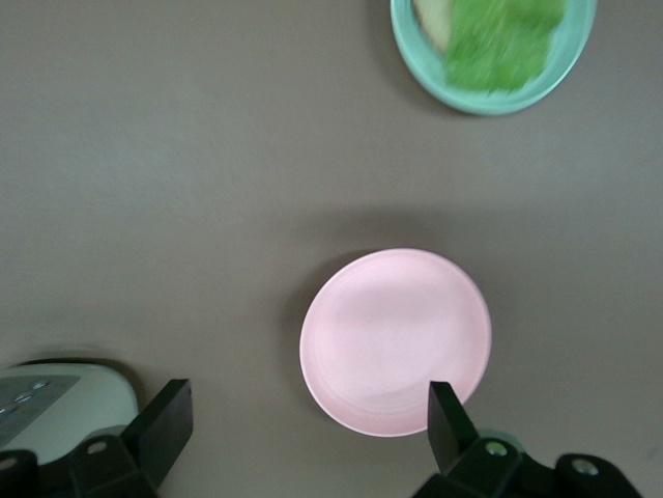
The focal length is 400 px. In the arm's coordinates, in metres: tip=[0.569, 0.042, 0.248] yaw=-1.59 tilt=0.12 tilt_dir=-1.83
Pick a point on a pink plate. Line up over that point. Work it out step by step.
Pink plate: pixel (399, 322)
Where the gripper would land: (297, 286)
Gap right in the picture ≈ 0.106 m
Gap up in the picture ≈ -0.042 m
Picture right, in the arm's axes = (cos(yaw), sin(yaw)) = (cos(-1.59), sin(-1.59)) = (-0.019, -1.000)
Picture up, in the arm's axes = (-sin(yaw), cos(yaw)) = (1.000, -0.019)
Move = gap right * picture right + gap up * picture up = 0.106 * (-0.019, -1.000) + (-0.042) * (1.000, -0.019) = (-0.044, -0.105) m
Target = tip + move = (0.569, 0.042) + (-0.044, -0.105) = (0.525, -0.063) m
Distance to move = sqrt((-0.044)^2 + (-0.105)^2) = 0.114 m
Lined up before moving (within 0.02 m)? 0.114 >= 0.02, so no
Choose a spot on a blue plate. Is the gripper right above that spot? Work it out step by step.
Blue plate: pixel (422, 57)
Where the gripper would land: (297, 286)
Gap right in the picture ≈ 0.126 m
Gap up in the picture ≈ 0.220 m
Picture right, in the arm's axes = (cos(yaw), sin(yaw)) = (cos(-1.59), sin(-1.59)) = (-0.019, -1.000)
Picture up, in the arm's axes = (-sin(yaw), cos(yaw)) = (1.000, -0.019)
Move = gap right * picture right + gap up * picture up = 0.126 * (-0.019, -1.000) + 0.220 * (1.000, -0.019) = (0.218, -0.130) m
Target = tip + move = (0.569, 0.042) + (0.218, -0.130) = (0.787, -0.088) m
Distance to move = sqrt(0.218^2 + (-0.130)^2) = 0.254 m
Lined up (within 0.02 m)? 0.254 >= 0.02, so no
